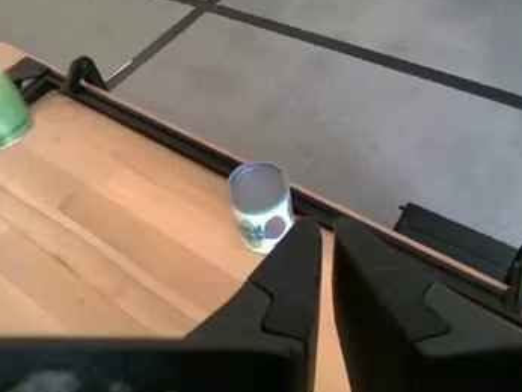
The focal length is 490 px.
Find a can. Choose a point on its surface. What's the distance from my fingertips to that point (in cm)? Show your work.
Where the fingertips would meet: at (324, 247), depth ≈ 10.9 cm
Can: at (258, 189), depth ≈ 49.5 cm
Forward = object depth - fingertip depth = 49.5 - 10.9 = 38.6 cm
Right of the fingertips ≈ -2.9 cm
Down from the fingertips ≈ 0.7 cm
Distance = sqrt(forward^2 + right^2 + down^2) = sqrt(38.6^2 + (-2.9)^2 + 0.7^2) = 38.7 cm
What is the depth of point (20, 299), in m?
0.530
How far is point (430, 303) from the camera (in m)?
0.067
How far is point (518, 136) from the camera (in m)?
1.715
